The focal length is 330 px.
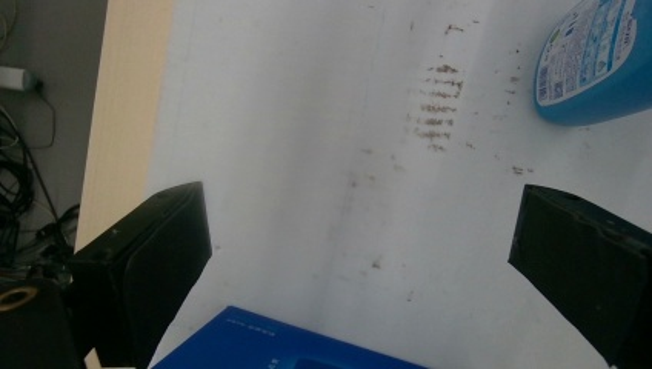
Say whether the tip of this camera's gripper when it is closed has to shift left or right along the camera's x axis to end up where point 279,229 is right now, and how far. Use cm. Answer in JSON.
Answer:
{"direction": "left", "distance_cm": 5.5}

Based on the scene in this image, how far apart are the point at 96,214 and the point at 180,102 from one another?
0.172 metres

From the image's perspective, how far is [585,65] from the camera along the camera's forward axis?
0.198 metres

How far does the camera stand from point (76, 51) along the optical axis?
1.122 meters

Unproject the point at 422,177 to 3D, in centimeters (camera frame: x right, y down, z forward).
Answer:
(8.3, -0.6, 29.1)

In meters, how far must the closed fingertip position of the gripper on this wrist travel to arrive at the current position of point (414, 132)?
0.195

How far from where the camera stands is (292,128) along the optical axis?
0.309m

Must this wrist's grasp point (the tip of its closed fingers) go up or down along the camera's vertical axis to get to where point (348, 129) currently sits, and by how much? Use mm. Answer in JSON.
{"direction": "up", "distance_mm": 57}

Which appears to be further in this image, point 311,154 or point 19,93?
point 19,93

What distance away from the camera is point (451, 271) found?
292 mm

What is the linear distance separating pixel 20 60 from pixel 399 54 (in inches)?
57.76

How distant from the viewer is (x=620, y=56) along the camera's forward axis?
0.169 m

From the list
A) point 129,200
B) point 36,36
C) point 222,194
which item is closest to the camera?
point 222,194

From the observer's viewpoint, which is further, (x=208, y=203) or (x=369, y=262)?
(x=208, y=203)

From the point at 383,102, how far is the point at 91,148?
1.073 feet

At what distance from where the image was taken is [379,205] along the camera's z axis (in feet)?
0.981

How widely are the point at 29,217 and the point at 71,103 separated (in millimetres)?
442

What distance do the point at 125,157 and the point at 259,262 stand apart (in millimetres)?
190

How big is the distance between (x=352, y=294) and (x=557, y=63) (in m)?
0.244

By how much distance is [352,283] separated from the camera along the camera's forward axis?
308mm

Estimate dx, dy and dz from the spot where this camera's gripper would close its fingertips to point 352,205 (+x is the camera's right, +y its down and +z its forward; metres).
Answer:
(0.014, 0.011, 0.190)

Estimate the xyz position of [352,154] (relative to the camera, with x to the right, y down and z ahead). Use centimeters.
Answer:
(2.4, -2.7, 30.0)

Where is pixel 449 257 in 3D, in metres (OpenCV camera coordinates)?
(0.108, 0.064, 0.291)

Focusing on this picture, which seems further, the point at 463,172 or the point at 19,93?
the point at 19,93

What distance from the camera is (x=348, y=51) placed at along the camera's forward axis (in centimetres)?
29.5

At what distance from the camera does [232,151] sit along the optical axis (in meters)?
0.321

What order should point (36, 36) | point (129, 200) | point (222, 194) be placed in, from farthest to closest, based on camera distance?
point (36, 36) → point (129, 200) → point (222, 194)
